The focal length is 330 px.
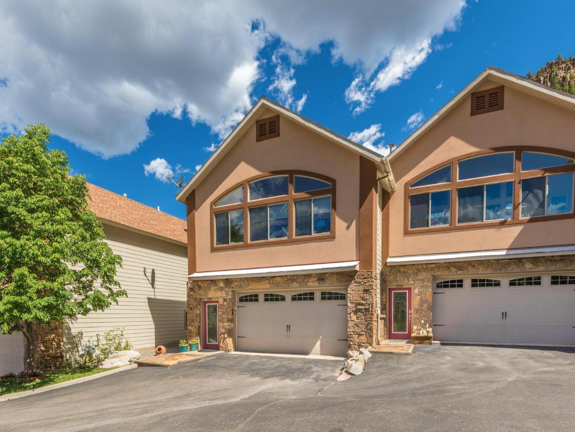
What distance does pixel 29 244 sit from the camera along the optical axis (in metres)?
9.47

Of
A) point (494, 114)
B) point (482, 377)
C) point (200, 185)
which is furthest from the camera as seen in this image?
point (200, 185)

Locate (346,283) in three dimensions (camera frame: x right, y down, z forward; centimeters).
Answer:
(208, 239, 1169)

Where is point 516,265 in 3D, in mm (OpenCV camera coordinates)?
(7898, 1684, 11368)

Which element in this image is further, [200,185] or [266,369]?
[200,185]

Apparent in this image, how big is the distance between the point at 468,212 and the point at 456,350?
4828 millimetres

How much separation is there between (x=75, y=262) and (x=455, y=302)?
1323 centimetres

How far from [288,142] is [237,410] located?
9576 millimetres

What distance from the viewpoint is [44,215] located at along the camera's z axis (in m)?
10.00

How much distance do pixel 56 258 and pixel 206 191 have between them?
6.16 m

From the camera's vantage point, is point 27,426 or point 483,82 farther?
point 483,82

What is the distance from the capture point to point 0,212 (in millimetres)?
10086

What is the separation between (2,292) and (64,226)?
92.6 inches

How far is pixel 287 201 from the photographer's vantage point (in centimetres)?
1291

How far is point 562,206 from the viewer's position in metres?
11.0

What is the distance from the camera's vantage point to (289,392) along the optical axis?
7634 millimetres

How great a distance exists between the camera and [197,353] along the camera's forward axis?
13114 mm

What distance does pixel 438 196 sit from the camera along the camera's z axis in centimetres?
1263

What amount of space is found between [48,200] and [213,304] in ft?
23.1

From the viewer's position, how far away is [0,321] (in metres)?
9.36

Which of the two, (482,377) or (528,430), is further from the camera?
(482,377)

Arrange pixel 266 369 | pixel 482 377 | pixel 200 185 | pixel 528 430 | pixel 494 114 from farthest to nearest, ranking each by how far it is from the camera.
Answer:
pixel 200 185
pixel 494 114
pixel 266 369
pixel 482 377
pixel 528 430

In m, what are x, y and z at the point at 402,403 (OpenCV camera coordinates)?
(2.14, 3.48, 6.14)
